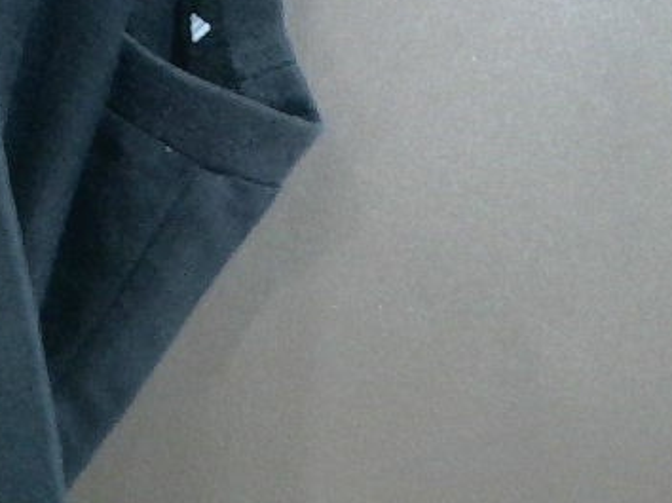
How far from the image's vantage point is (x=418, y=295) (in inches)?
8.33

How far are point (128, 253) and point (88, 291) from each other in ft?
0.038

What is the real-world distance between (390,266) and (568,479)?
6.5cm

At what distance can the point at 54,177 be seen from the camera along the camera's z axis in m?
0.179

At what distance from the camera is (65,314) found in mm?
185

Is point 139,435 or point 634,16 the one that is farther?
point 634,16

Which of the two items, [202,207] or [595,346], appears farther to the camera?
[595,346]

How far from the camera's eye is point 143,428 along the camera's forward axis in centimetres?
20.0

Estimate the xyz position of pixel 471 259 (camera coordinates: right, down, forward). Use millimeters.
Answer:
(33, 2, 215)

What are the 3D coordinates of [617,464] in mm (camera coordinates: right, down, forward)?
(67, 50, 217)

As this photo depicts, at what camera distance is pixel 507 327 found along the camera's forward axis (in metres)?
0.215

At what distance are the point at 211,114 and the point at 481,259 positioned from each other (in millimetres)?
75

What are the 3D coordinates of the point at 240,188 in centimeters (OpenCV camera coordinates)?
(-2.1, -1.4, 19.2)

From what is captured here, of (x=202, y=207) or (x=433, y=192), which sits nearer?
(x=202, y=207)

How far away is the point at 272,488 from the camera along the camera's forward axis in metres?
0.204

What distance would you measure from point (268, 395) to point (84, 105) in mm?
78

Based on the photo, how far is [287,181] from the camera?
0.680 feet

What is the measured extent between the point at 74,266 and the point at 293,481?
0.070 metres

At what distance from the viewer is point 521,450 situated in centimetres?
21.4

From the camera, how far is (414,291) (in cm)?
21.1
